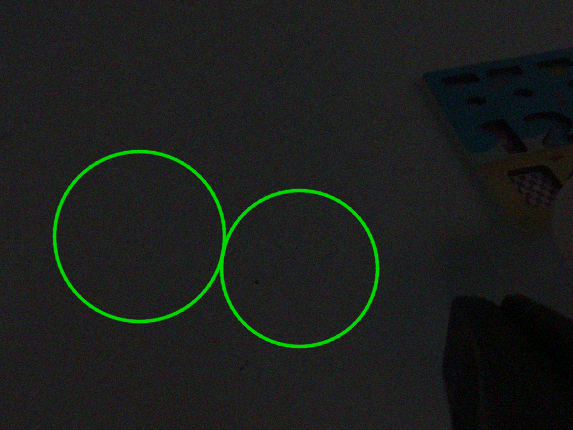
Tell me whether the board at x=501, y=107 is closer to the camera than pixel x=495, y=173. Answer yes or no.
no
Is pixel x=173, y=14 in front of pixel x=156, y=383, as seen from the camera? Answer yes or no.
no
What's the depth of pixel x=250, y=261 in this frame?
around 29.3 centimeters
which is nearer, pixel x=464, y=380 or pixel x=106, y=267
pixel x=464, y=380
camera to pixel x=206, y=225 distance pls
around 31.9 centimeters
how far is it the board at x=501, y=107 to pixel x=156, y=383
around 27.7 centimeters
